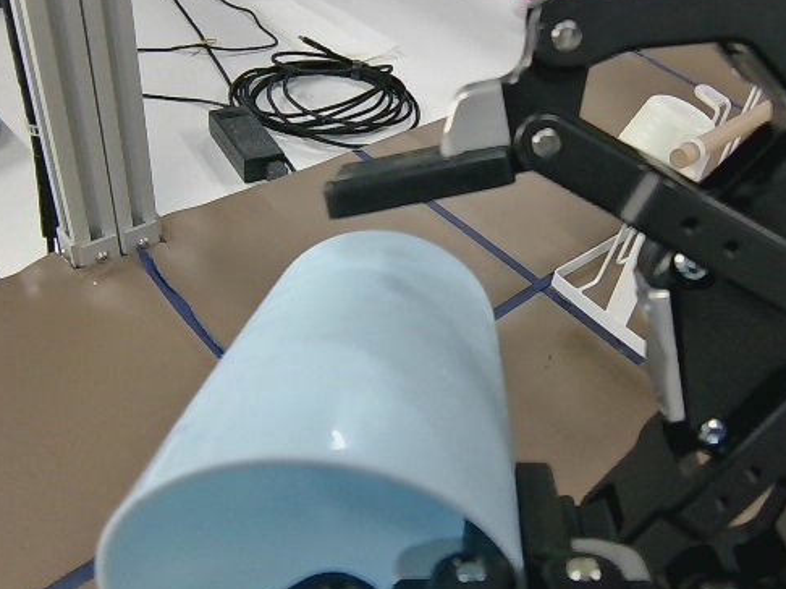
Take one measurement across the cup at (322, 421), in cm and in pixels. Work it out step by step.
Real size ~ 6.4 cm
Endpoints: (158, 451), (503, 389)
Size in pixels = sqrt((503 - 158)**2 + (451 - 389)**2) = 351 px
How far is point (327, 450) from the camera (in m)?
0.108
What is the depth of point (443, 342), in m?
0.145
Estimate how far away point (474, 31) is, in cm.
117.3
